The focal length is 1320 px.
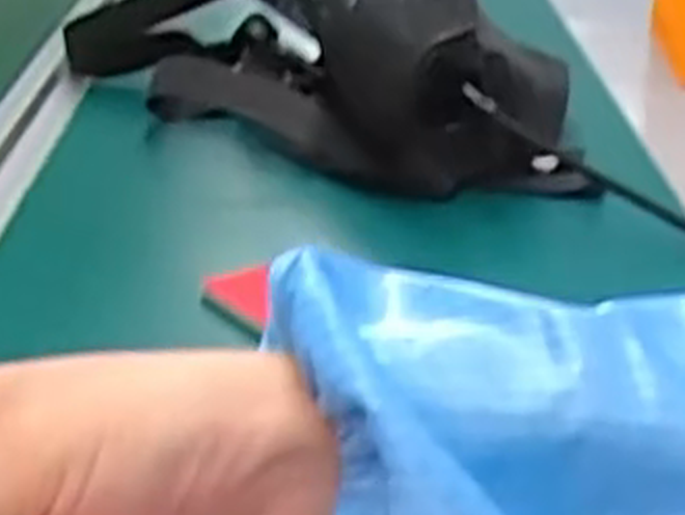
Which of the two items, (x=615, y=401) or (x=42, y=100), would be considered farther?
(x=42, y=100)

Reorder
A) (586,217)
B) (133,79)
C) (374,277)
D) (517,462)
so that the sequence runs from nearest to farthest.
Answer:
(517,462), (374,277), (586,217), (133,79)

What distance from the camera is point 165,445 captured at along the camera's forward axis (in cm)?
26.6

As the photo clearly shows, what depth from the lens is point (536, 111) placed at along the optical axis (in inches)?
24.46

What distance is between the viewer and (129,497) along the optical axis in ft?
0.877

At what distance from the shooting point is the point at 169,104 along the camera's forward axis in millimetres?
653

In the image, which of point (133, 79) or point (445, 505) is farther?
point (133, 79)

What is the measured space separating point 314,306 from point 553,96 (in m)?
0.388

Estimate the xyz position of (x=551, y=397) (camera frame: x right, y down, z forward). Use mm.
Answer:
(44, 30, 278)

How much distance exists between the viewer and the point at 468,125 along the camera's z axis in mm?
582

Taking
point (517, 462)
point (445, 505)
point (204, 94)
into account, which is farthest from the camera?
point (204, 94)

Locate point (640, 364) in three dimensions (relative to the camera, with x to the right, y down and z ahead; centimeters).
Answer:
(6.6, 2.4, 28.8)

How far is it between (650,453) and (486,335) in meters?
0.045

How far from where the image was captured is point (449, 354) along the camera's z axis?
0.951ft

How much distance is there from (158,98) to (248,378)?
0.385m

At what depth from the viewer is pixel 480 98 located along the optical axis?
568 millimetres

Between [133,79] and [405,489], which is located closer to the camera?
[405,489]

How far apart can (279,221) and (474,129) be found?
0.095m

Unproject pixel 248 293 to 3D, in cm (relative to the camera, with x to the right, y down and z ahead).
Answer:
(-3.4, 1.3, 48.2)

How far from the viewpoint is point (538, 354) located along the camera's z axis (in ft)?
0.948

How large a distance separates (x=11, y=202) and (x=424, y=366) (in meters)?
0.543

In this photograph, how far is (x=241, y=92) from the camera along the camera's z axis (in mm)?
626
